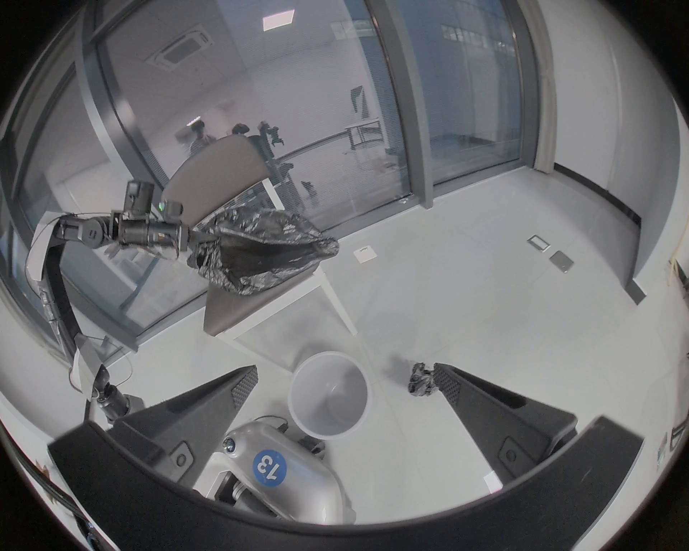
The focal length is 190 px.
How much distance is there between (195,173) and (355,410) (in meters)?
0.98

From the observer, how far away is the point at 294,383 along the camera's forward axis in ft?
1.54

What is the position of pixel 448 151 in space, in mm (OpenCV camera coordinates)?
(773, -922, 1114)

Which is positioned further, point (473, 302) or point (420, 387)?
point (473, 302)

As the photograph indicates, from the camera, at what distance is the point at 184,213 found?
0.51m

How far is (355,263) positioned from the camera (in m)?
1.05

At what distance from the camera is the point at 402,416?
20.17 inches

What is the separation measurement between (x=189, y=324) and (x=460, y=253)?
186.1cm

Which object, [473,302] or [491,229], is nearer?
[473,302]

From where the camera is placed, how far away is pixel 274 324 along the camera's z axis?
93.3cm

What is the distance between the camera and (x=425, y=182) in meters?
1.06

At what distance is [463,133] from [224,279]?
68.18 inches

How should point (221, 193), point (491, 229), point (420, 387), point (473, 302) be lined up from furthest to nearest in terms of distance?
1. point (491, 229)
2. point (473, 302)
3. point (221, 193)
4. point (420, 387)

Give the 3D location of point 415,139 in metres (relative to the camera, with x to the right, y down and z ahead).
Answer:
(0.417, -0.798, 0.896)

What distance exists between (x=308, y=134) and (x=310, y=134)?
12 mm

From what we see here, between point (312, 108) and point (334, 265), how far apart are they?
0.89 m

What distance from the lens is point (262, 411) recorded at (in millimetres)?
637

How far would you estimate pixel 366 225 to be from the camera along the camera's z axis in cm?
124.4

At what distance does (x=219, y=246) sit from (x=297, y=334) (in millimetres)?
589

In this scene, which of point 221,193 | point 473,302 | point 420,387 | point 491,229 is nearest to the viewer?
point 420,387

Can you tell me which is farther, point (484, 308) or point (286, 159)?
point (286, 159)

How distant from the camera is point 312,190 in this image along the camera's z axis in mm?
1080

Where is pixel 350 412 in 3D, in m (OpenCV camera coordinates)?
(0.021, 0.482, 0.564)
